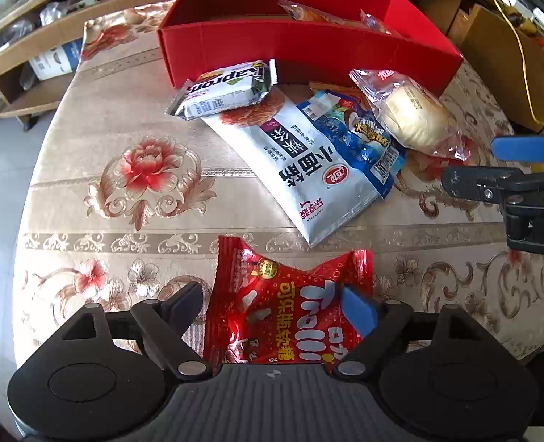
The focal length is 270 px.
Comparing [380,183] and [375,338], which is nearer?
[375,338]

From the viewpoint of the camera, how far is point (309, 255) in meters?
0.172

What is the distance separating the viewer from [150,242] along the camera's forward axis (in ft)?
0.548

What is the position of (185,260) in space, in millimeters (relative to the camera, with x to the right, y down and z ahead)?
(-55, 25, 165)

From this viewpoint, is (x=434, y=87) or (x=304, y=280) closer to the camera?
(x=304, y=280)

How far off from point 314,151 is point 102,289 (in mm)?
173

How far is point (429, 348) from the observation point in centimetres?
6.0

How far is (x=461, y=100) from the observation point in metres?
0.251

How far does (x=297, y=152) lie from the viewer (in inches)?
6.96

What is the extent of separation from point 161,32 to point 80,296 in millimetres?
209

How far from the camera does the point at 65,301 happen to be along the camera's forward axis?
145mm

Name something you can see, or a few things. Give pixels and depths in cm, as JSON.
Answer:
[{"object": "green-and-white wafer pack", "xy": [227, 90], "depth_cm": 17.3}, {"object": "blue pack", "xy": [361, 137], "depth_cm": 18.5}, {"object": "white noodle pack", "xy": [310, 170], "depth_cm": 17.6}, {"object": "bun", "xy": [412, 119], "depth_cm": 17.8}, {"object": "red candy bag", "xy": [260, 279], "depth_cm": 13.3}]

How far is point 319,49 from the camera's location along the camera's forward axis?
0.193 metres

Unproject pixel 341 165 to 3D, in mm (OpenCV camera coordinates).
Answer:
(48, -39, 183)

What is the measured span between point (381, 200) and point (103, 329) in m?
0.188

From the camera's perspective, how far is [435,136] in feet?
0.596

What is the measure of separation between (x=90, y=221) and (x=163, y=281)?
77 millimetres

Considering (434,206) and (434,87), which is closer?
(434,206)
